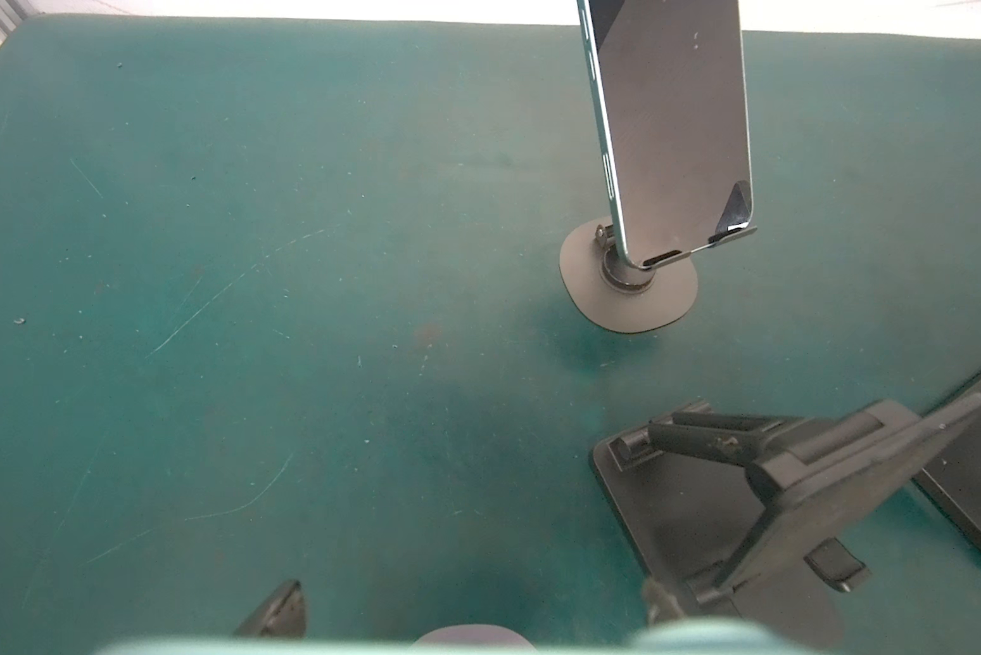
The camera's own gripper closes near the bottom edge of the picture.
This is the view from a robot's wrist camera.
Laterally, the black stand near x=738, y=498 lies away from the gripper tips by 13.6 cm to the right.
The distance from the camera to the black stand near x=738, y=498 is 21.3 cm.
